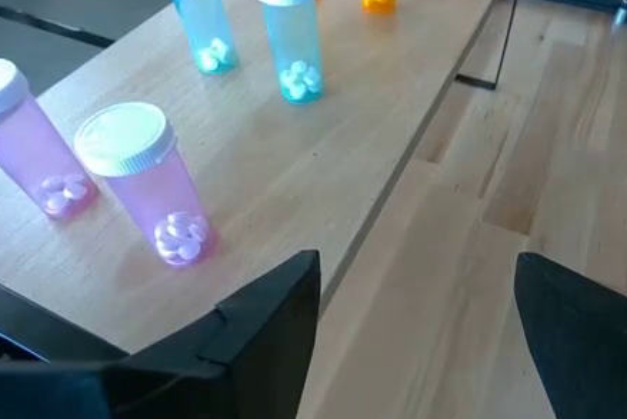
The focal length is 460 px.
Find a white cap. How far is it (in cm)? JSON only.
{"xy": [126, 137], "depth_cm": 13.6}
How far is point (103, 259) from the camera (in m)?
0.180
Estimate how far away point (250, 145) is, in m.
0.221
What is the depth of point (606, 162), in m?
0.417
